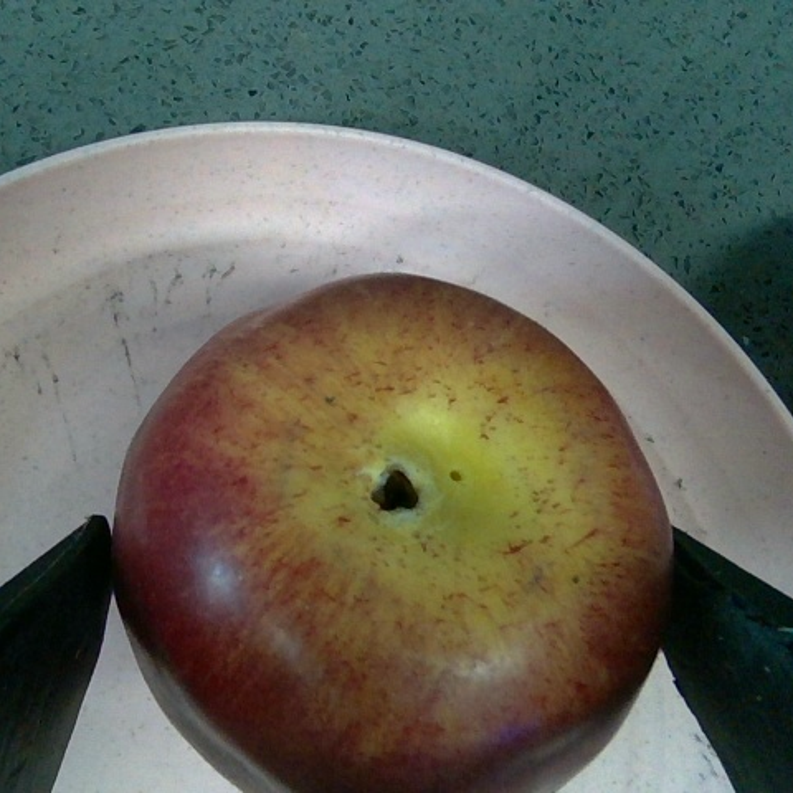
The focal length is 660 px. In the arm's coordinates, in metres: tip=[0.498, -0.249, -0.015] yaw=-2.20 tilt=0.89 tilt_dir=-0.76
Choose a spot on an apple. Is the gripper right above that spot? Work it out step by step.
Apple: at (394, 532)
Spot straight below the gripper: (371, 544)
Gap right in the picture ≈ -0.005 m (as if seen from straight overhead; perspective puts the point's pixel right of the landing spot)
Gap up in the picture ≈ -0.004 m
Picture right, in the arm's axes = (cos(yaw), sin(yaw)) = (cos(-2.20), sin(-2.20)) = (-0.589, -0.808)
Picture up, in the arm's axes = (-sin(yaw), cos(yaw)) = (0.808, -0.589)
Move = gap right * picture right + gap up * picture up = -0.005 * (-0.589, -0.808) + (-0.004) * (0.808, -0.589) = (0.000, 0.006) m
Target = tip + move = (0.498, -0.249) + (0.000, 0.006) = (0.498, -0.243) m
Length of the move = sqrt(0.000^2 + 0.006^2) = 0.006 m
Lined up (within 0.02 m)? 0.006 < 0.02, so yes
